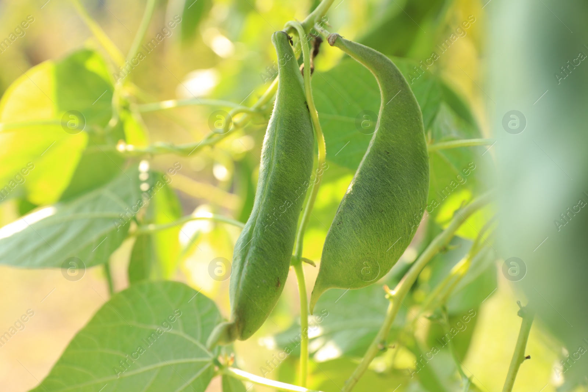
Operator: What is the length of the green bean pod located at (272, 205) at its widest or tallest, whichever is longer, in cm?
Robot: around 10.8 cm
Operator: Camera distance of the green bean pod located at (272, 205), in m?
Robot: That's 0.225 m.
